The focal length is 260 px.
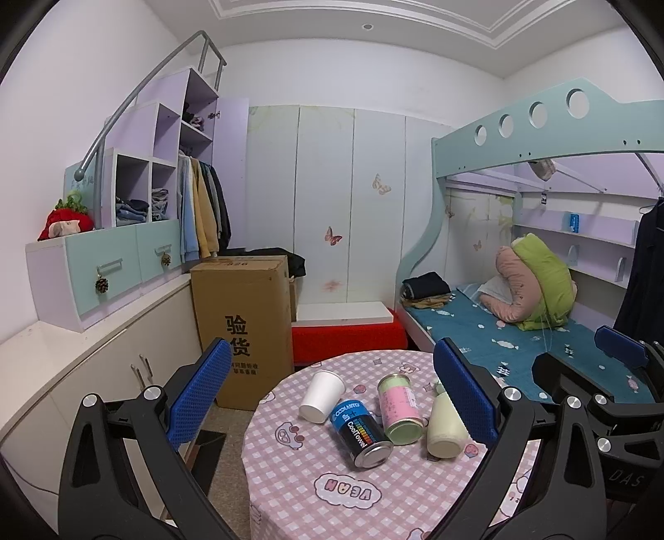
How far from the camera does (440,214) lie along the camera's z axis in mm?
1796

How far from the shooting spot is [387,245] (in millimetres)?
1846

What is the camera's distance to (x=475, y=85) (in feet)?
5.35

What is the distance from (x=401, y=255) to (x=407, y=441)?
1.63 metres

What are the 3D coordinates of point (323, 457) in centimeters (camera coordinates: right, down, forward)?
(-1.5, 30.4, 32.2)

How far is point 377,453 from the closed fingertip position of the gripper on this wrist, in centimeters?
28.5

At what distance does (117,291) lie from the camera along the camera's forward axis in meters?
0.66

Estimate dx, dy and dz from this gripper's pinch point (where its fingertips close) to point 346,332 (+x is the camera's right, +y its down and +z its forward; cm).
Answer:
(8.5, 36.6, 139.7)

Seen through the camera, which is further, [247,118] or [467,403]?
[247,118]

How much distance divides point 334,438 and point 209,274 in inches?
36.07

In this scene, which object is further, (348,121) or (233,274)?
(348,121)

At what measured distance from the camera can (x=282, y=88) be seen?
1532 mm

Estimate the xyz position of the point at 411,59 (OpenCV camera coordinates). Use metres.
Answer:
(0.671, -1.763, 1.551)

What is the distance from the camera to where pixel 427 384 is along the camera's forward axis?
1.650ft

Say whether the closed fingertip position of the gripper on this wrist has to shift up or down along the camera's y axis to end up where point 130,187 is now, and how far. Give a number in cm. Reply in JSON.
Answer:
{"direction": "up", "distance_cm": 38.9}

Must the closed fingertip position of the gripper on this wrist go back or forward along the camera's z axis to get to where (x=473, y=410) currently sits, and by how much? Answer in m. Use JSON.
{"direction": "back", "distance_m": 0.060}

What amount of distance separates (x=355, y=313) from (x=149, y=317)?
49.59 inches

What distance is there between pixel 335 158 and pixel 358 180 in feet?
0.73

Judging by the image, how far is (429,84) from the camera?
1615 millimetres

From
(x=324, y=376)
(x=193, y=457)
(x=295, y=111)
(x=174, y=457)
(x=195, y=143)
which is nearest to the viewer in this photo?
(x=174, y=457)

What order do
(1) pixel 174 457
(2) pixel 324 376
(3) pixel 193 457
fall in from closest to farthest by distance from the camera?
1. (1) pixel 174 457
2. (2) pixel 324 376
3. (3) pixel 193 457

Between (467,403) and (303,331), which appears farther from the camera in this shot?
(303,331)

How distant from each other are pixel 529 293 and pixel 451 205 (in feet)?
3.00

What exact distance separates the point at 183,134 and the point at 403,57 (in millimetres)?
1818

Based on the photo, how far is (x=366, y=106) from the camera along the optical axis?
63.94 inches

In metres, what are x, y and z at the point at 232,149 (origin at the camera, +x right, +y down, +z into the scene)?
(-0.686, -0.802, 1.515)

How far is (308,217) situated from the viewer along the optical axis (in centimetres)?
175.1
